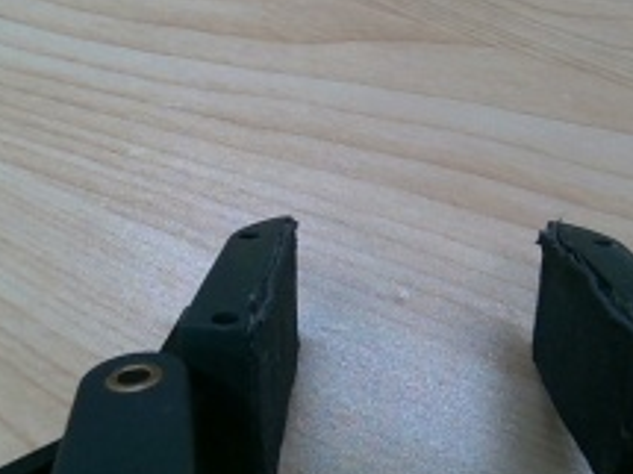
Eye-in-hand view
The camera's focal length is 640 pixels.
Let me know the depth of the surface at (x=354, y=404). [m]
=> 0.103 m
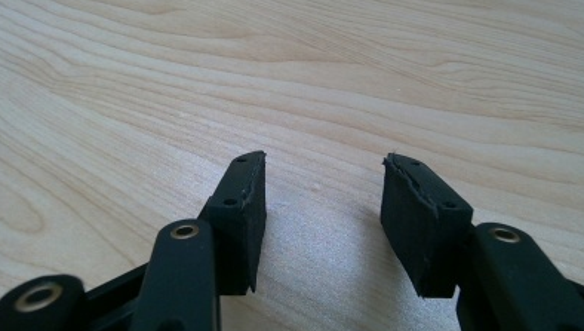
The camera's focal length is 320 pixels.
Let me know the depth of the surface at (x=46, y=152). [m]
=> 0.124 m
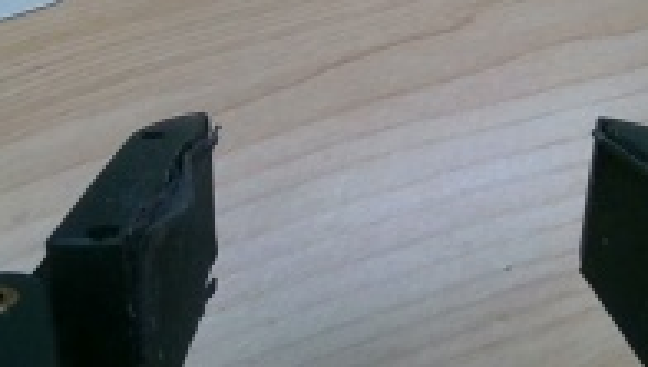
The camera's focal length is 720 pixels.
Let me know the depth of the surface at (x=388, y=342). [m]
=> 0.143 m
